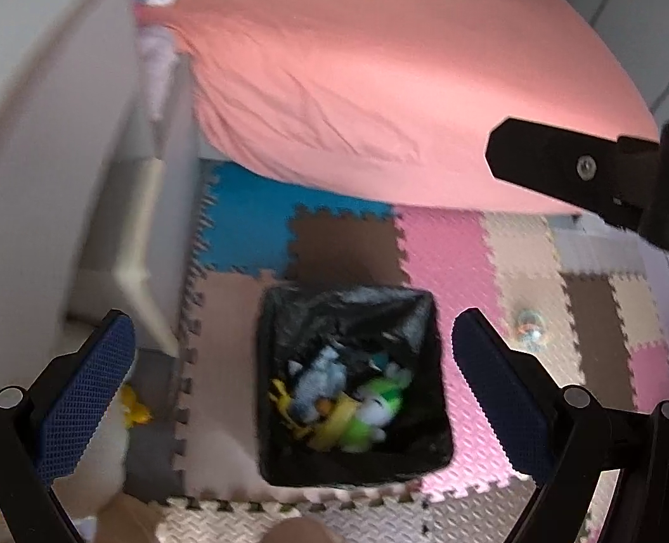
- How far is the bed seen at column 389, row 64 from me, looking through this camera?
A. 71.9 centimeters
B. 128.9 centimeters
- A
- How far is the floor mat seen at column 458, row 255 from me, looking through this camera?
A. 109.6 centimeters
B. 31.4 centimeters
C. 58.7 centimeters
D. 16.8 centimeters
- A
- How far is the black bin seen at column 350, row 388 from me, looking through this camera?
A. 176.3 centimeters
B. 120.7 centimeters
C. 257.3 centimeters
D. 82.7 centimeters
- D
- How far is the spot at column 181, row 299 from me, looking through this camera?
A. 51.0 centimeters
B. 84.9 centimeters
- B
